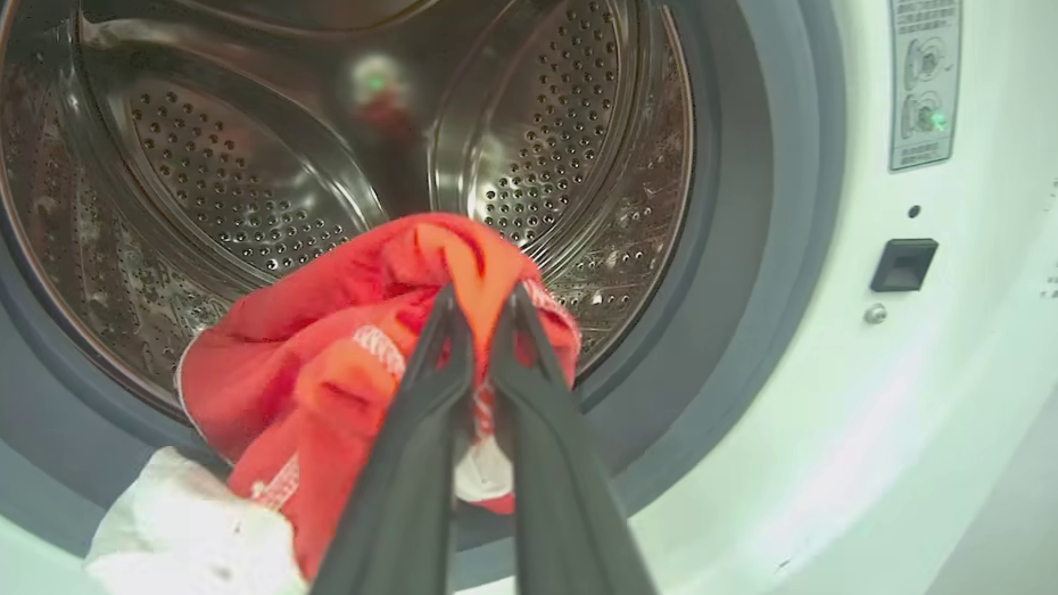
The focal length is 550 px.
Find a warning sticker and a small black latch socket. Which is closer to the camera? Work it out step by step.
Warning sticker: pixel (924, 41), depth ≈ 17.3 cm
Small black latch socket: pixel (901, 264), depth ≈ 21.2 cm
Comparison: 17.3 < 21.2
Closer to the camera: warning sticker
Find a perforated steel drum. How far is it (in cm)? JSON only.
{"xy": [266, 35], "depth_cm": 47.5}
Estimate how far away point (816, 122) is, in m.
0.18
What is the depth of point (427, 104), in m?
0.51
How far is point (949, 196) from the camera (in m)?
0.20
